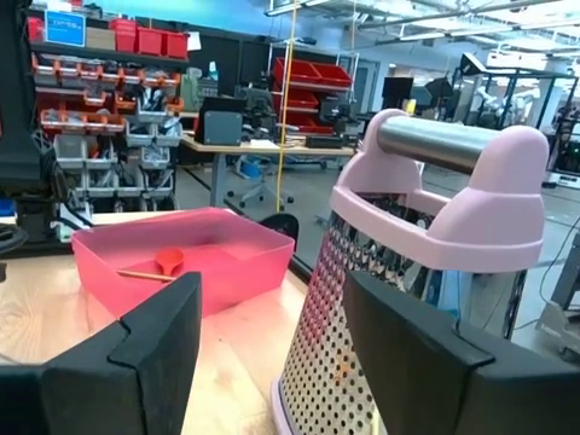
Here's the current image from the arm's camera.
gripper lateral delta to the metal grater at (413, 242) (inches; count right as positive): 3
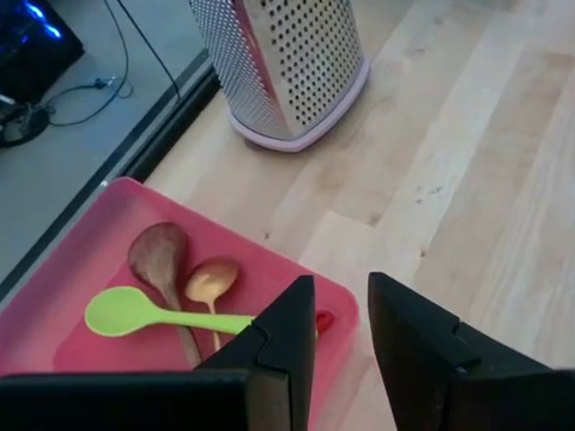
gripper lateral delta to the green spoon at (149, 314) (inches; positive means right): -6
